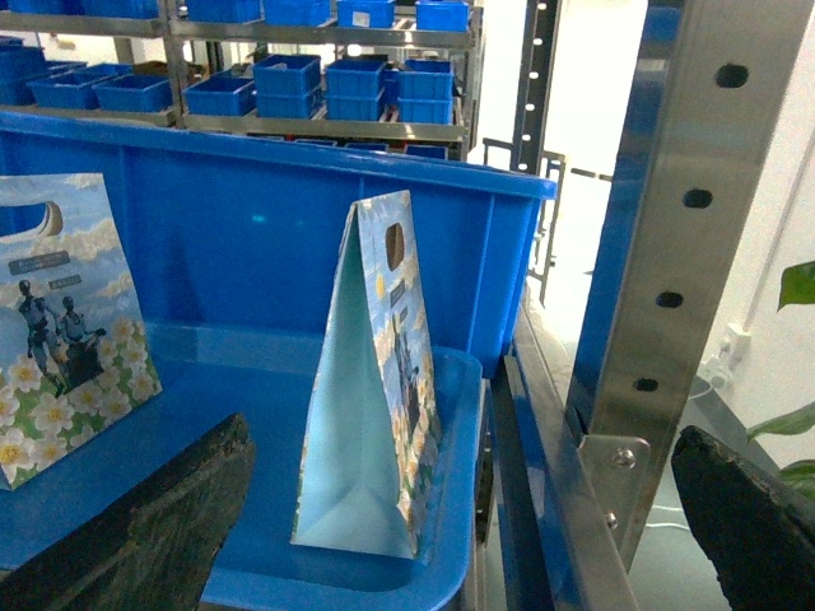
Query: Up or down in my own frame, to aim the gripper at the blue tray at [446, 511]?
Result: down
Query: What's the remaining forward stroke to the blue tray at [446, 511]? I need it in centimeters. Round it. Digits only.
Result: 7
